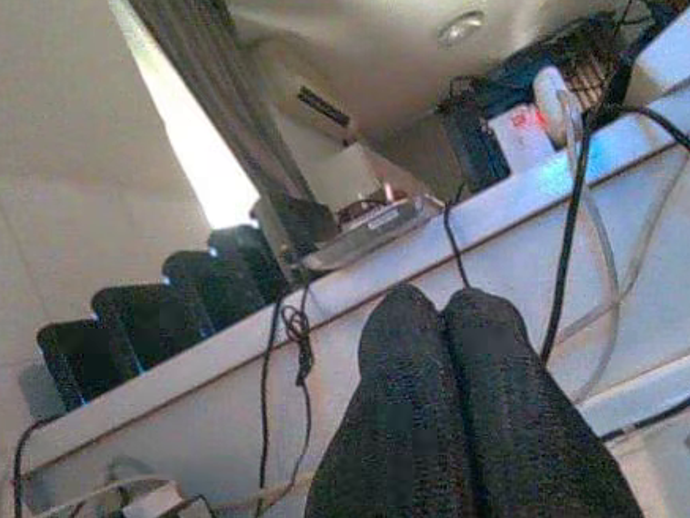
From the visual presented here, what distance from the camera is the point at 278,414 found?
2.032 feet

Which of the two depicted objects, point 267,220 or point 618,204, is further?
point 267,220

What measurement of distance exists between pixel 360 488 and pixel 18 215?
96.8 cm

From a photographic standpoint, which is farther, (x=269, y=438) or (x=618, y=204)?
(x=269, y=438)

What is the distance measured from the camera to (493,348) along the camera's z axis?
3.01 inches

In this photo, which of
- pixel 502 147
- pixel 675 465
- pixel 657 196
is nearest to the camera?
pixel 675 465

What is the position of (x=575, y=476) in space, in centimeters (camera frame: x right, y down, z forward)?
(2.3, 2.1, 6.0)

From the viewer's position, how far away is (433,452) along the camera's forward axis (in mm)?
63

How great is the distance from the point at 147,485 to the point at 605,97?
575 millimetres

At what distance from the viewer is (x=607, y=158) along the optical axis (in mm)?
499

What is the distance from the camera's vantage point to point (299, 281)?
61.1 cm

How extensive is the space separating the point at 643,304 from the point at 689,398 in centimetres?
8.3

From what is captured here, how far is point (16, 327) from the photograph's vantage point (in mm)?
819

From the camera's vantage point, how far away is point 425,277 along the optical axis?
1.863ft

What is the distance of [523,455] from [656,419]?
0.503 m

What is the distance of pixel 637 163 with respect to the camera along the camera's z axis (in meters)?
0.501

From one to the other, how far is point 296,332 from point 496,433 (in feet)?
1.605

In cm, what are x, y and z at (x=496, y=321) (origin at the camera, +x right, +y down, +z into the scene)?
(2.0, 0.8, 8.3)

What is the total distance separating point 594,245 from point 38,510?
63.6cm

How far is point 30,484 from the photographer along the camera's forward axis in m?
0.713

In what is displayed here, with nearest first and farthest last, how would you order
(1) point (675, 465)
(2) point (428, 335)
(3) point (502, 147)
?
(2) point (428, 335)
(1) point (675, 465)
(3) point (502, 147)

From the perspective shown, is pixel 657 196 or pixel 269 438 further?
pixel 269 438

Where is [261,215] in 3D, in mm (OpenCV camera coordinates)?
(-84, -43, 663)
